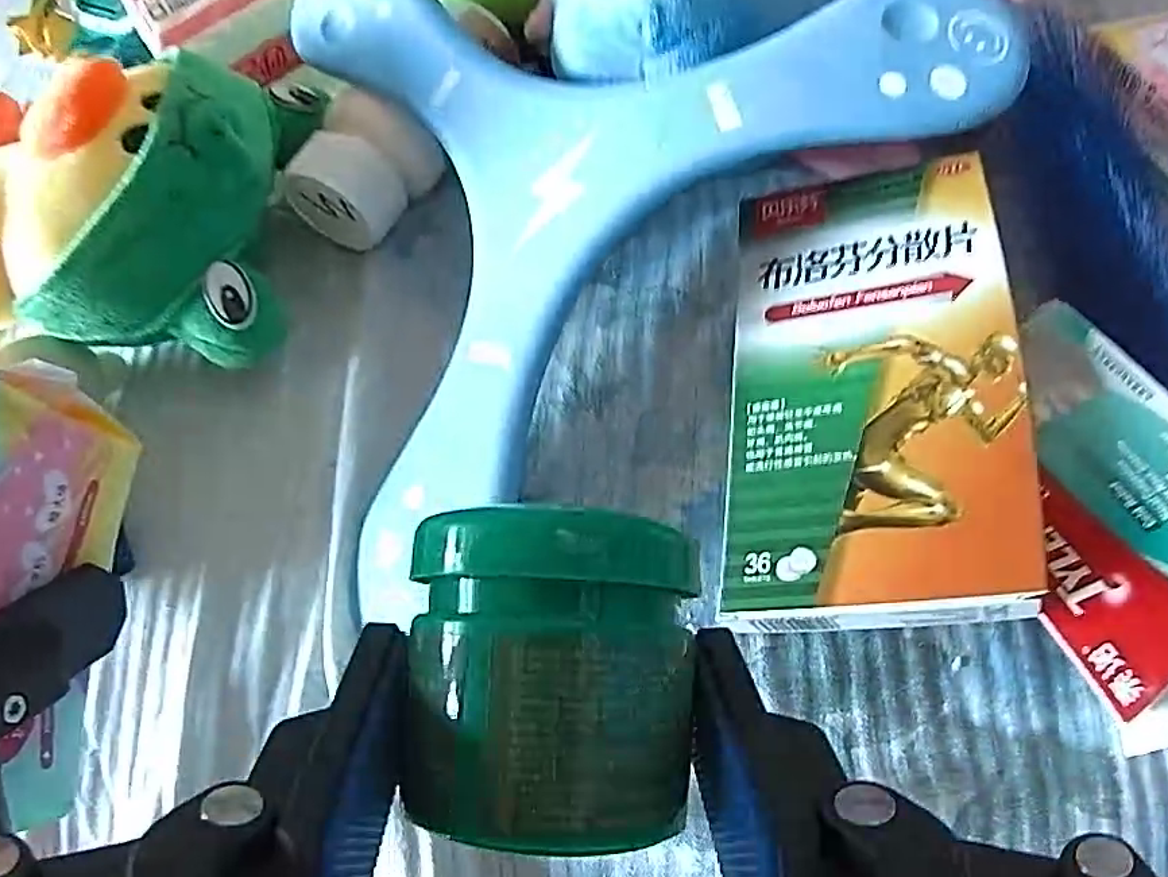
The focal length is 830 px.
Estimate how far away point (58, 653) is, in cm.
12.2
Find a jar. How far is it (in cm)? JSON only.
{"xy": [552, 672], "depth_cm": 9.8}
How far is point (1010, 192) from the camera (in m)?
0.245
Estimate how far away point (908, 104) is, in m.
0.196
